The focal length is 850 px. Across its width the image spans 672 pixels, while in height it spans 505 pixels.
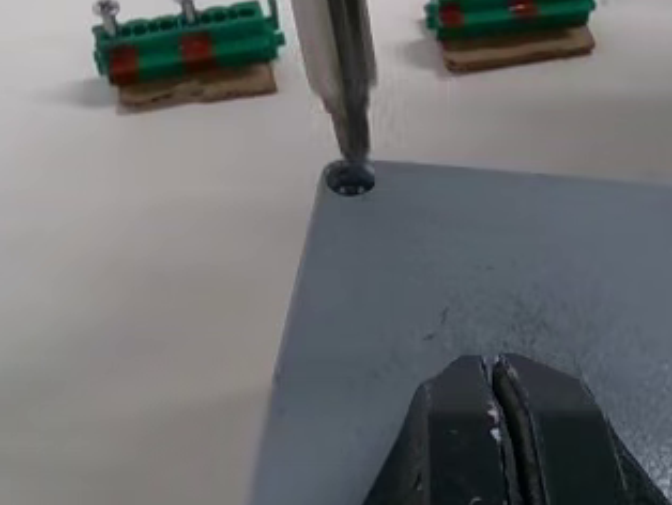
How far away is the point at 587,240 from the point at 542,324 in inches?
0.65

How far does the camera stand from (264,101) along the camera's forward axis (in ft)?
0.74

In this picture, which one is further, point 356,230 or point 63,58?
point 63,58

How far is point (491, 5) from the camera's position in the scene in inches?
8.99

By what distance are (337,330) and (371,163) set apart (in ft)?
0.10

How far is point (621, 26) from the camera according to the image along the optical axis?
243mm

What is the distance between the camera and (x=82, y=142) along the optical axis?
0.22 m

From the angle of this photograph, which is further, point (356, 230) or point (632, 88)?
point (632, 88)

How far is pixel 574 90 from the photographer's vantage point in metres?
0.22

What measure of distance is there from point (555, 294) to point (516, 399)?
0.03 m

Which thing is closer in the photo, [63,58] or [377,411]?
[377,411]

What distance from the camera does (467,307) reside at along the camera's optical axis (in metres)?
0.11

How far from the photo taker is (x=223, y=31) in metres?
0.22

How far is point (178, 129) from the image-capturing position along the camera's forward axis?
219 millimetres

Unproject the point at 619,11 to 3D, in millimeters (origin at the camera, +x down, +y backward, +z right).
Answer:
(-71, -248, 84)

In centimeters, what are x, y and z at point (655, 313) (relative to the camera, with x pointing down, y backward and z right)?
(0.8, -10.7, 4.2)

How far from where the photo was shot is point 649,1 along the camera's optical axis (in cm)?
25.0

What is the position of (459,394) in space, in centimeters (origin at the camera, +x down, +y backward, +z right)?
(1.5, -8.9, 1.3)
